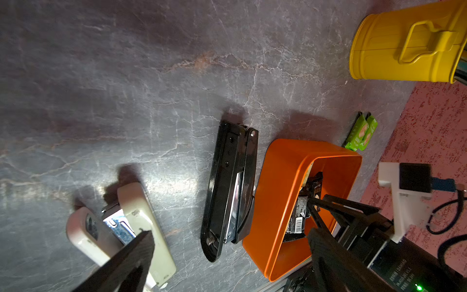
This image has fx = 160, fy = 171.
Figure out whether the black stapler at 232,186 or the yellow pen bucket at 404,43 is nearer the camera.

The black stapler is nearer.

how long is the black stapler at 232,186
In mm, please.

I'd put the black stapler at 232,186 at 130 mm.

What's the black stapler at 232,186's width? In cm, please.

About 5.6 cm across.

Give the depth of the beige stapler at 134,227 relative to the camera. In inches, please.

4.9 in, roughly.

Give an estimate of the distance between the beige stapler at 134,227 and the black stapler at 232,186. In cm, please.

Just about 9.1 cm.

